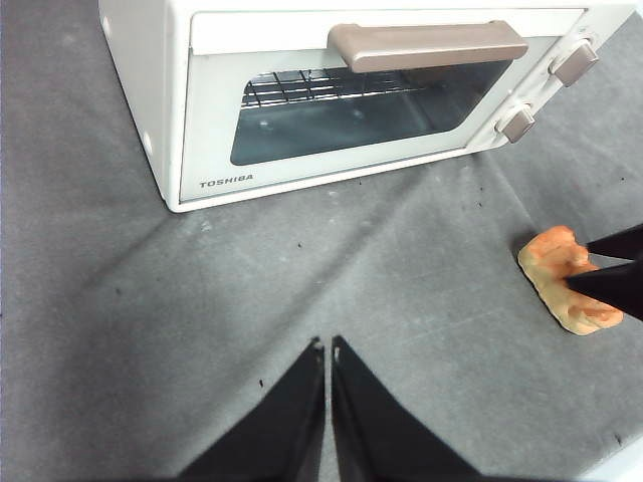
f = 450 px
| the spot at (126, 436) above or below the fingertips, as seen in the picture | below |
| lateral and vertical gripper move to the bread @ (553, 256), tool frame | right: 21.3cm, down: 9.4cm |
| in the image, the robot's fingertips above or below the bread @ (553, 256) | below |
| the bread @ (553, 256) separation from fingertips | 37.1cm |
